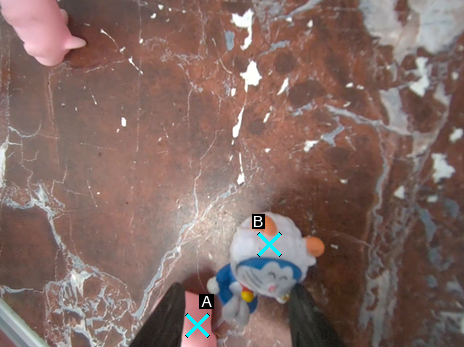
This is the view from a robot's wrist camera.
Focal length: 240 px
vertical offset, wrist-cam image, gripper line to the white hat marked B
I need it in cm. 2.2 cm up.
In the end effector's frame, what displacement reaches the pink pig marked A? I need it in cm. 1.6 cm to the left, 2.7 cm down and 0.4 cm forward from the fingertips.
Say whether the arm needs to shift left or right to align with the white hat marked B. I'd say right.
